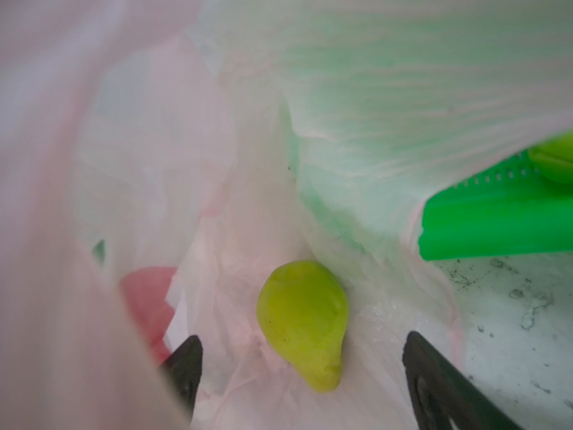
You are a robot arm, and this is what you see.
How distant is the yellow-green pear at (301, 320) from the gripper fingertips? No need to be exact. Say it as you would aloud. seven centimetres
